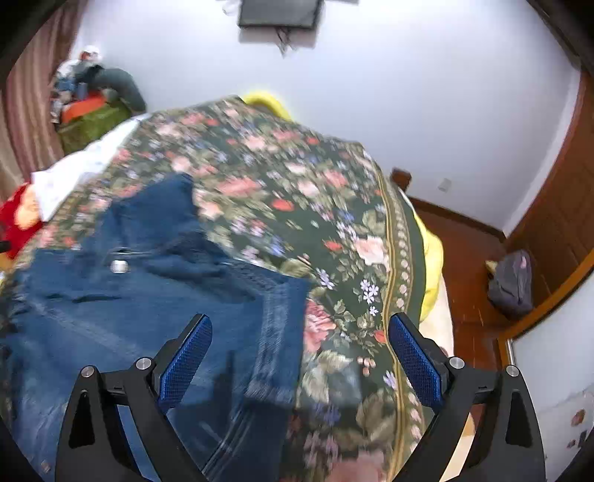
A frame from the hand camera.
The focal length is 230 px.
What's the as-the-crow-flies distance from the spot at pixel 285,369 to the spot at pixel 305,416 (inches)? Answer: Estimated: 2.3 inches.
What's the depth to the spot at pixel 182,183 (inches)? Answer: Somewhere near 8.9 inches.
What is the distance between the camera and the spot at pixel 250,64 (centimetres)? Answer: That's 93.3 centimetres.
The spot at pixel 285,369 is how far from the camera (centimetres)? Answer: Around 15.1 centimetres.
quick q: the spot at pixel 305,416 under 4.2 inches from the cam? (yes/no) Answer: No.
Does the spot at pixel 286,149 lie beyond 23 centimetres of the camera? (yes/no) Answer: Yes.
